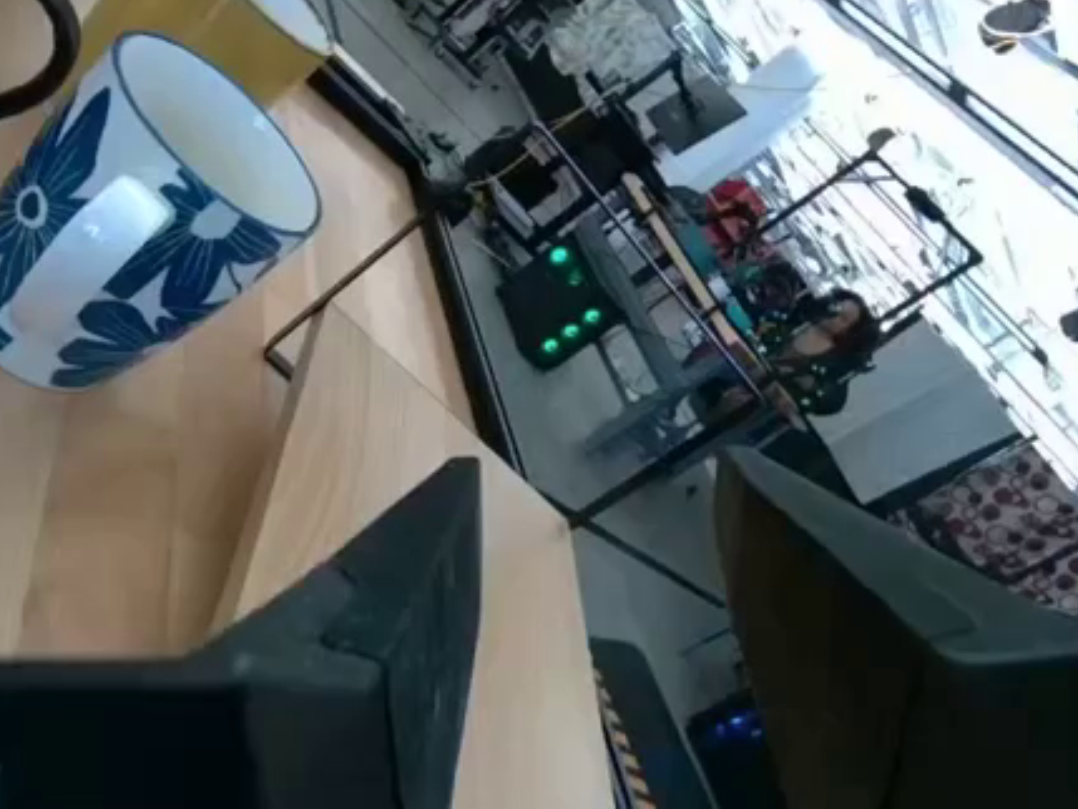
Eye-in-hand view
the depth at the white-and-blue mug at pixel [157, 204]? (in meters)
It's about 0.234 m away.
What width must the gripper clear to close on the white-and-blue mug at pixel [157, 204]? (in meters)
That'd be about 0.074 m.
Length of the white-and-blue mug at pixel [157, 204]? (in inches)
Somewhere around 4.9 in.
